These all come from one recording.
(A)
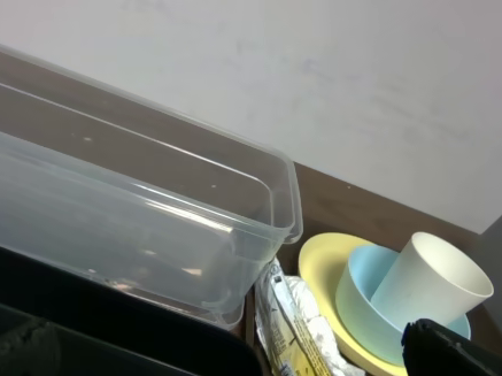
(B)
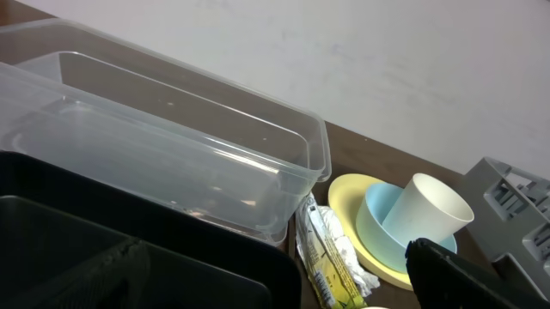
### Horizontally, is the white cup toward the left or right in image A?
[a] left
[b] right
[b]

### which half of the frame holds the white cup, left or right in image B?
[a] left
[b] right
[b]

